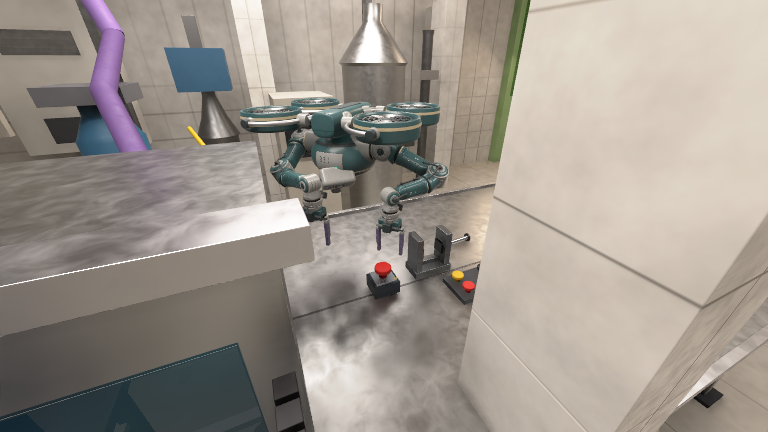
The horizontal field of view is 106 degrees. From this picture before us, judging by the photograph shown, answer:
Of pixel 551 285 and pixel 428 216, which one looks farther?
pixel 428 216

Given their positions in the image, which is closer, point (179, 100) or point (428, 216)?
point (428, 216)

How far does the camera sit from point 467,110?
5.085 meters

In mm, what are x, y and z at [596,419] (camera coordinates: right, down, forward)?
(333, 319, 453)

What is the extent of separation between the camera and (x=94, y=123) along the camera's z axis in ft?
5.762

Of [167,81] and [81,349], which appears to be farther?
[167,81]

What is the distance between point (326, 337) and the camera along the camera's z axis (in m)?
0.994

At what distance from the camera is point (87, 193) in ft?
2.102

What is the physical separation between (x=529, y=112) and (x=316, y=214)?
745 mm

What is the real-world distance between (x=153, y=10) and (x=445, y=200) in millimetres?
3644

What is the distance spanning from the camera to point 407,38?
415.9 centimetres

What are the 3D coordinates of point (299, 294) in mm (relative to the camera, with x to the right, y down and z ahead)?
(-344, 320, 1179)

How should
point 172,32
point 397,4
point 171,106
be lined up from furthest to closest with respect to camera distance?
1. point 397,4
2. point 171,106
3. point 172,32

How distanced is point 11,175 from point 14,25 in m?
3.317

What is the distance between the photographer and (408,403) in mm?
801

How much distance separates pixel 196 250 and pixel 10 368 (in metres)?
0.306

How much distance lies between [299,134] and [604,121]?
3.725 feet

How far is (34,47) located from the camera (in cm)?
264.1

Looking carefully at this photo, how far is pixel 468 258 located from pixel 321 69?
3.538 m

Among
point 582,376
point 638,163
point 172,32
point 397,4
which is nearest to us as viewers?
point 638,163

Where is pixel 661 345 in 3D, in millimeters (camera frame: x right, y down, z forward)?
(338, 158, 352)

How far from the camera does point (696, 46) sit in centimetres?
27.8

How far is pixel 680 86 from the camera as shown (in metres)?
0.293
